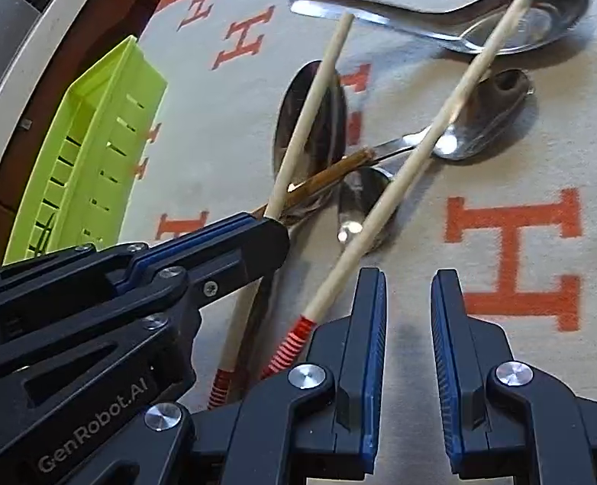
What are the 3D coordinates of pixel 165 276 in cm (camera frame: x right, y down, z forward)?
(-3.7, 1.0, 12.7)

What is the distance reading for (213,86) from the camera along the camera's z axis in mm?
288

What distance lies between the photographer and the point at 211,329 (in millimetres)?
206

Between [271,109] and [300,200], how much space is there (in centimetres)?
7.6

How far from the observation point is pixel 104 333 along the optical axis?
108mm

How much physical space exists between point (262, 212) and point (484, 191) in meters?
0.09

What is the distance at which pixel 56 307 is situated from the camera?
0.453ft

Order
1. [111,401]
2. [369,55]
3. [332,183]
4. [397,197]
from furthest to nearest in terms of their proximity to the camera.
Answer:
[369,55]
[332,183]
[397,197]
[111,401]

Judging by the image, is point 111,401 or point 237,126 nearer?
point 111,401

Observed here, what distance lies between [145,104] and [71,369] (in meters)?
0.27

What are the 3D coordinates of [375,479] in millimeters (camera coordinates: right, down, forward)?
(21, 77, 136)

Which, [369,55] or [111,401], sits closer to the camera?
[111,401]

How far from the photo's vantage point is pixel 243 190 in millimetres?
226

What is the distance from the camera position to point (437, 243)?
15.0 cm

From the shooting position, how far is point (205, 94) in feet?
0.95

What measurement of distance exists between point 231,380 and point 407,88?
14.1 centimetres

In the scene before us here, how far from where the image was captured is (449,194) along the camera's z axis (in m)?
0.15

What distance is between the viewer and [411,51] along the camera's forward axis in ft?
0.62

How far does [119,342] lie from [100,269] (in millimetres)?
58

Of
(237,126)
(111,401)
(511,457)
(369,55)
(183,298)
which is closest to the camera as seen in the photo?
(511,457)

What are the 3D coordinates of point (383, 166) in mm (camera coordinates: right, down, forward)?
(32, -29, 174)

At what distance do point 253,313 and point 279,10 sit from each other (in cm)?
19.7

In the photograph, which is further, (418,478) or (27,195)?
(27,195)
